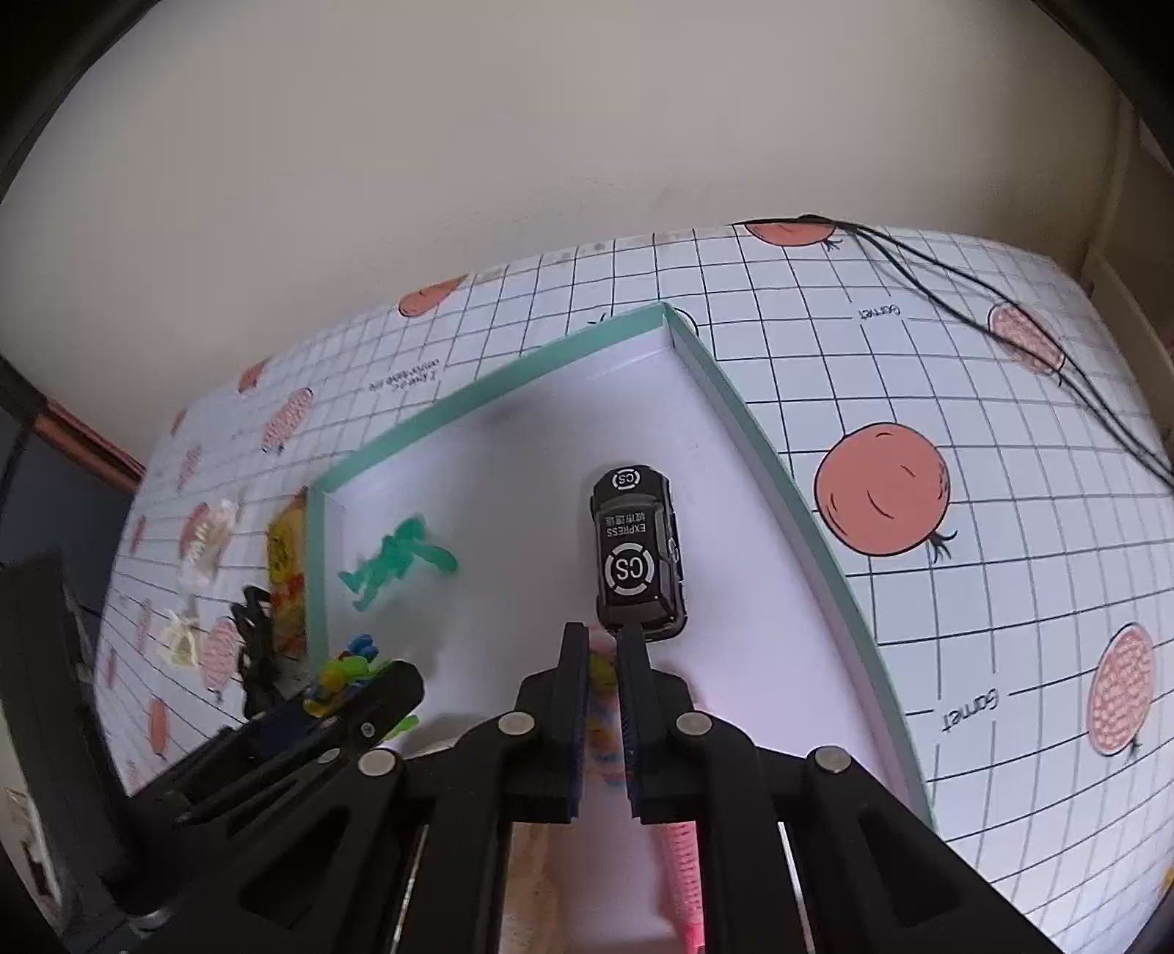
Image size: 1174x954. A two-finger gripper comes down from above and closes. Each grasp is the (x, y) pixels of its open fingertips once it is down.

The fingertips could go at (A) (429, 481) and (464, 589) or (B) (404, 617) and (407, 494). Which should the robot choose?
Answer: B

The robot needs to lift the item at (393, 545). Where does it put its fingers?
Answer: [[404, 514], [406, 594]]

